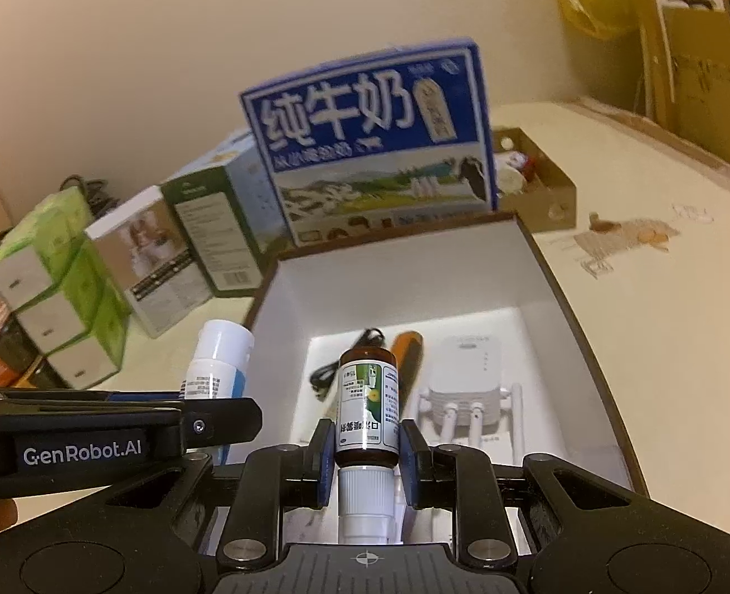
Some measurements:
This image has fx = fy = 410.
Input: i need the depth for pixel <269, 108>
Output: It's about 14.5 in away.
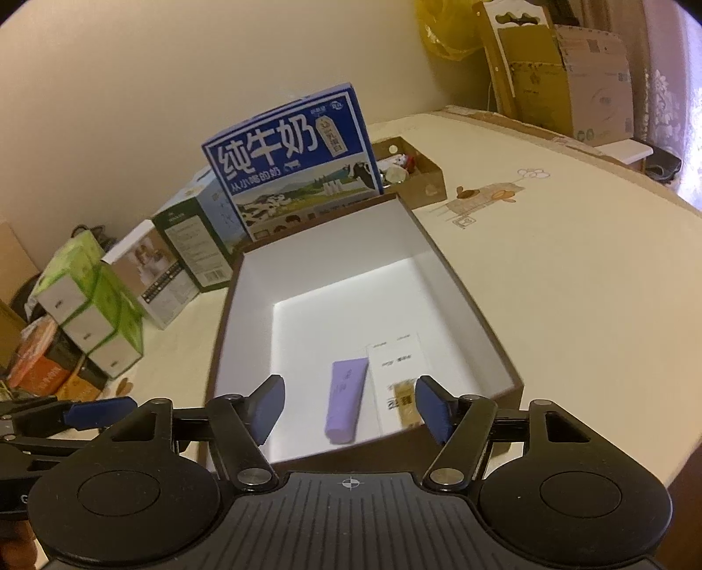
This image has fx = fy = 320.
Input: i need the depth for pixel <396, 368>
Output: It's about 12.9 in away.
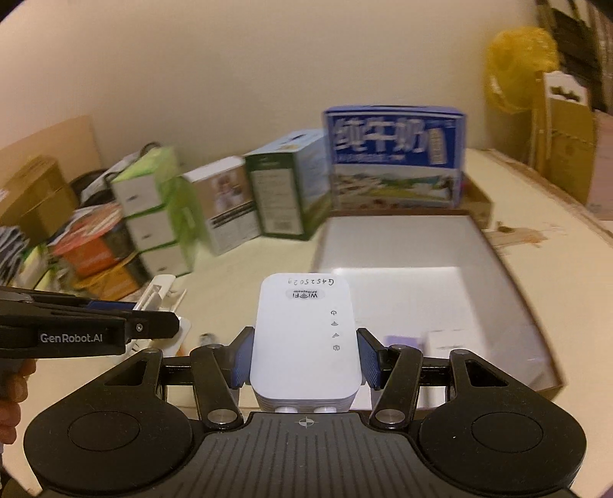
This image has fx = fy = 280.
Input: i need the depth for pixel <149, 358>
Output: It's about 3.1 in away.
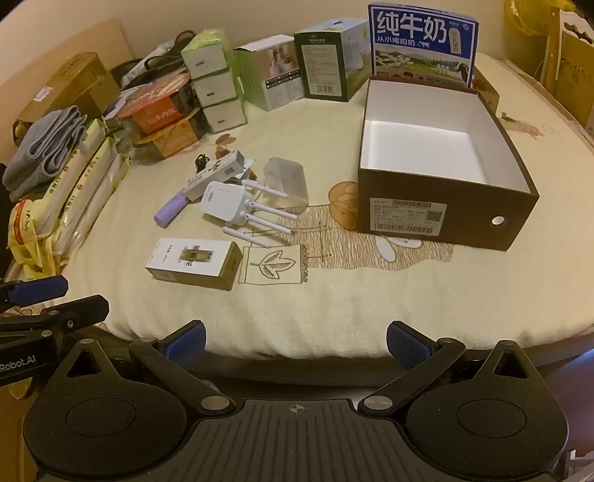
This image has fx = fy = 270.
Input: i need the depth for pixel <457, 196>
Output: It's about 11.5 in away.
